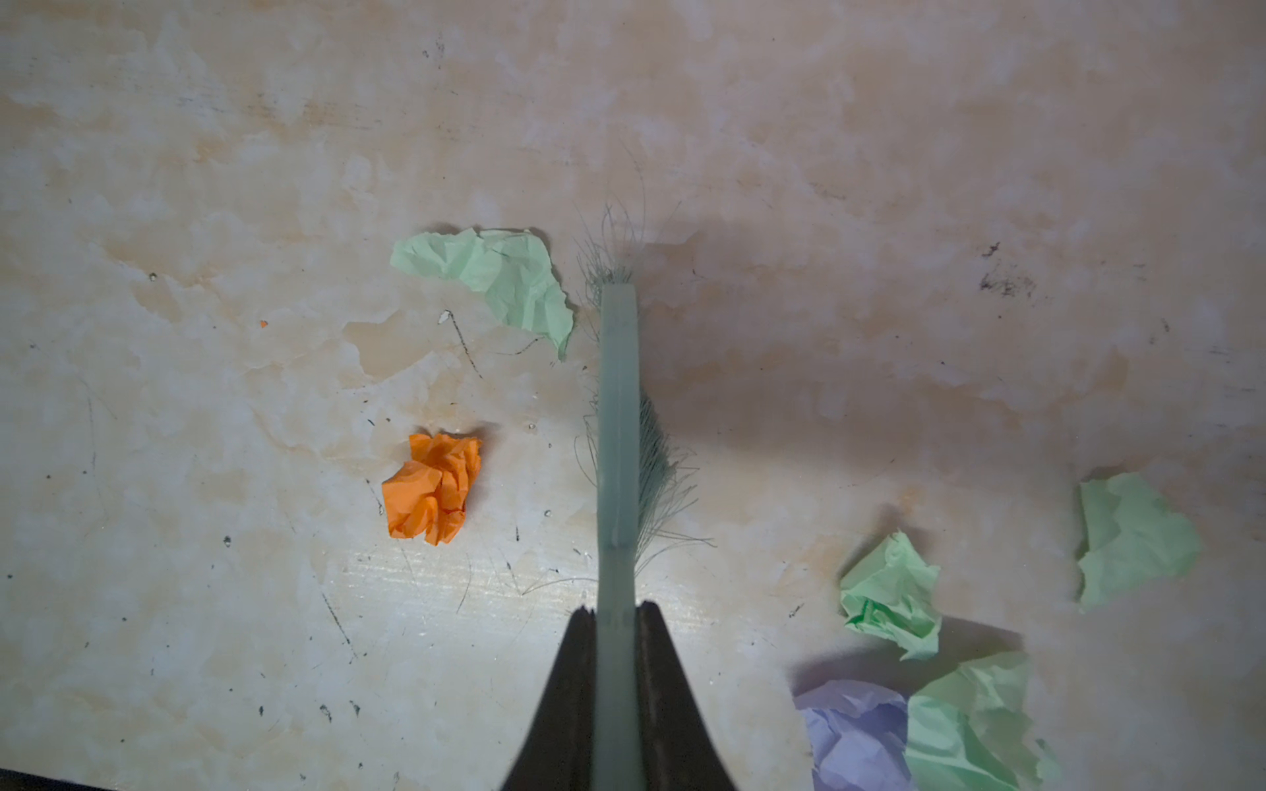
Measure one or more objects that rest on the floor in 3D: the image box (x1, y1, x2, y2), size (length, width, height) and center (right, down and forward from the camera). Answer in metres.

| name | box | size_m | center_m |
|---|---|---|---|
| crumpled orange paper | [382, 433, 481, 545] | [0.041, 0.036, 0.020] | [-0.090, 0.038, 0.200] |
| crumpled green paper | [840, 531, 942, 660] | [0.043, 0.036, 0.024] | [0.115, 0.080, 0.207] |

